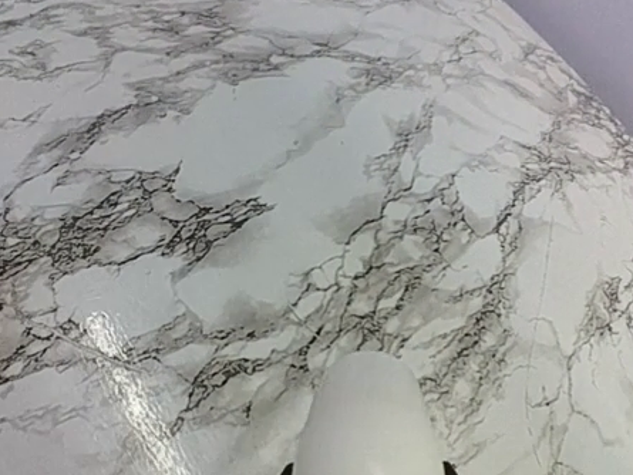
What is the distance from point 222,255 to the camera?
0.785 ft

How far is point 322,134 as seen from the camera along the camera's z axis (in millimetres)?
314

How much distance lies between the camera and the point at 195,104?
0.943ft

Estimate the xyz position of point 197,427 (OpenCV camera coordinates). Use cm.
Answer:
(-5.2, 8.0, 19.0)

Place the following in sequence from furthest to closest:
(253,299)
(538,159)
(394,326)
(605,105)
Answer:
(605,105), (538,159), (394,326), (253,299)

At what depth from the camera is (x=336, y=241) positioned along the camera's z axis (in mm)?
270

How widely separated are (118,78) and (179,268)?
0.452 ft

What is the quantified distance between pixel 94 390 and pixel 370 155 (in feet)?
0.74

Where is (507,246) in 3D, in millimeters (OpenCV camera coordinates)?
(135, 7, 321)

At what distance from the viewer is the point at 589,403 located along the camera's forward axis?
0.27m

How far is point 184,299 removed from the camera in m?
0.22

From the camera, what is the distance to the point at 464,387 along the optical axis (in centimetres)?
24.6

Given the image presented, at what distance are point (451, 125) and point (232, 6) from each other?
0.21 metres

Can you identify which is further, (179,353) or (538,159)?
(538,159)

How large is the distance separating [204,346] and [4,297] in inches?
3.77

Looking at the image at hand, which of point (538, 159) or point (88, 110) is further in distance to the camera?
point (538, 159)

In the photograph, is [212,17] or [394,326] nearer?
[394,326]

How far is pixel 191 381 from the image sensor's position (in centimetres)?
19.9

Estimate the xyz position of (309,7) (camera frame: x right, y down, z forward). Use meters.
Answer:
(-0.010, -0.207, 0.400)

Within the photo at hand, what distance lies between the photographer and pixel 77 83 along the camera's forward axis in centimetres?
26.3

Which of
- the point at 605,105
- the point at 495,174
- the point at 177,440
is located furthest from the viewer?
the point at 605,105

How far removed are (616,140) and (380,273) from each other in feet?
1.48

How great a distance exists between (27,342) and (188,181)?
0.393 ft
